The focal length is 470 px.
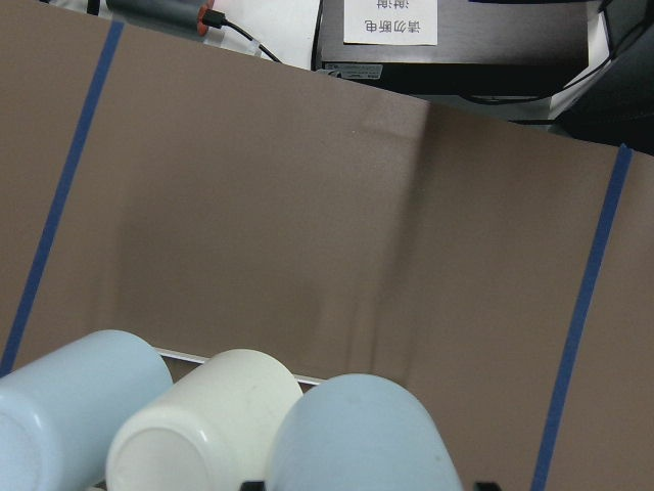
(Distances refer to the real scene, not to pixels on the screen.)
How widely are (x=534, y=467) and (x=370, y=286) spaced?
0.579 ft

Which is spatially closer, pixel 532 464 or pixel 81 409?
pixel 81 409

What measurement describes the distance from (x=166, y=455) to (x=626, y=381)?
0.325 m

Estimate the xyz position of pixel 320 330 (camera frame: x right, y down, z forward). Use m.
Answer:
(-0.006, 0.064, 0.351)

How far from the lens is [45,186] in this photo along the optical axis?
1.183 ft

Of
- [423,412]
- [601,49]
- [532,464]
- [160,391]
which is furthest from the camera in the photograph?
[601,49]

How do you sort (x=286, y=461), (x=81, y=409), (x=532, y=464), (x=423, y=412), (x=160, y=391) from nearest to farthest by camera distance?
(x=286, y=461), (x=423, y=412), (x=81, y=409), (x=160, y=391), (x=532, y=464)

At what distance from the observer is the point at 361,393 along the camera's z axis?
174 millimetres

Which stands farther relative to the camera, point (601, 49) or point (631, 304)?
point (601, 49)

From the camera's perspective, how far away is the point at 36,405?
0.190 m

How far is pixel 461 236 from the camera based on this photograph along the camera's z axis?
35.5 centimetres

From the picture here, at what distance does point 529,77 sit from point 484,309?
0.215 m

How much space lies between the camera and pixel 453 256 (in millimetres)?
354

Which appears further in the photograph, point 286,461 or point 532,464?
point 532,464

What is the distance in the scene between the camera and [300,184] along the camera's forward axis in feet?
1.177

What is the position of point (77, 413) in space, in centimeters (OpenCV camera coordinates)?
(-10.6, 7.1, 19.8)

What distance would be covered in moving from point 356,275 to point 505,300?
0.368ft

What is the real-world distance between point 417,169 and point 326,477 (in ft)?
0.866

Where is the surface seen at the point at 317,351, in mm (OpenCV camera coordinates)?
(-8, 79, 349)

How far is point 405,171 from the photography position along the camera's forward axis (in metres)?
0.359

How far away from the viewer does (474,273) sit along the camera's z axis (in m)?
0.353

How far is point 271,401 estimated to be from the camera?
8.83 inches

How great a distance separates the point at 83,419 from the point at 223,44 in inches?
15.08
